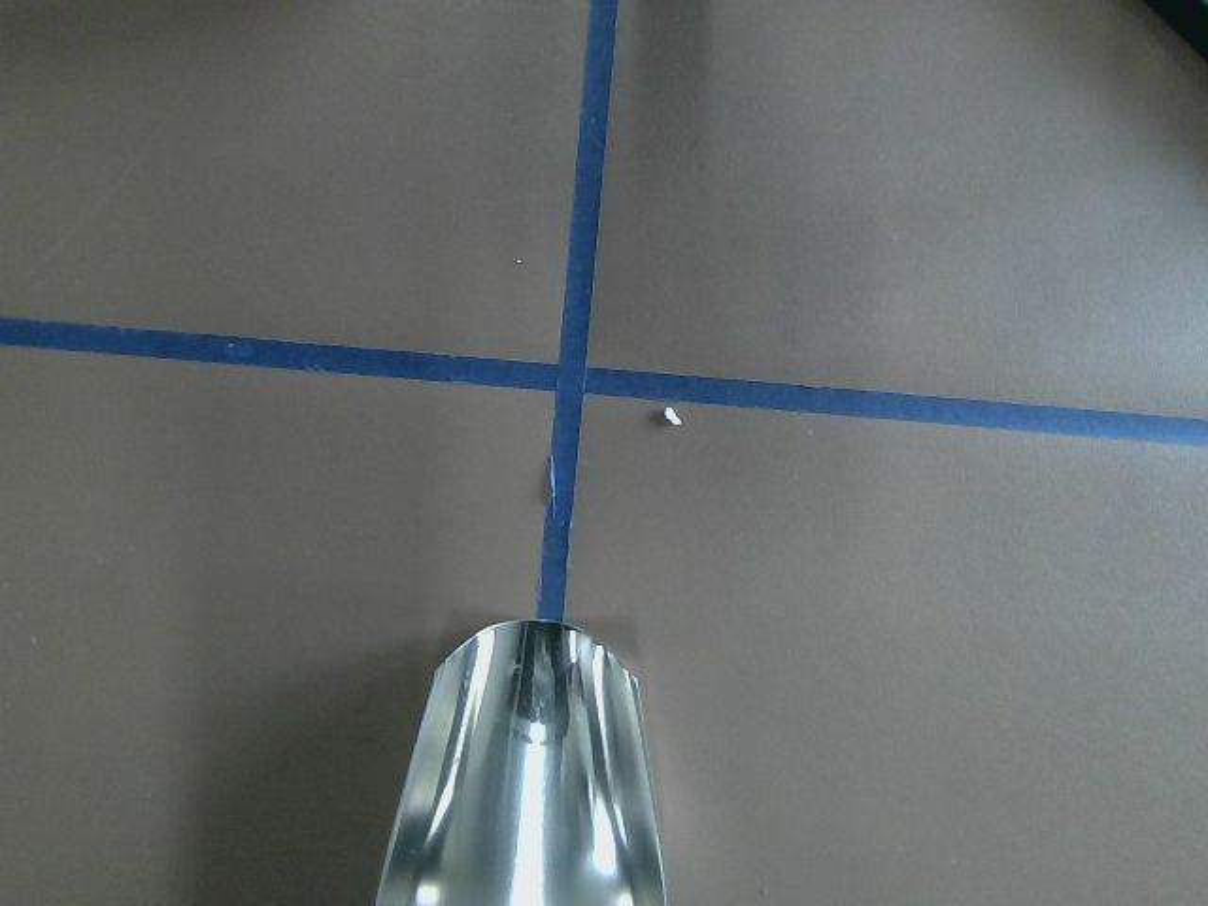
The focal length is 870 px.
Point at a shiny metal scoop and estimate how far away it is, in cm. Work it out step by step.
Position in the image: (525, 810)
Edge pixels: (412, 763), (648, 763)
Span in pixels = 648 - 412 = 236 px
Real span ≈ 8.2 cm
Depth = focal length · real span / span in pixels = 870 · 8.2 / 236 = 30.2 cm
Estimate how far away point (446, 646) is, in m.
0.319
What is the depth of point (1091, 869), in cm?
33.1
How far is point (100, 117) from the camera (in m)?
0.310
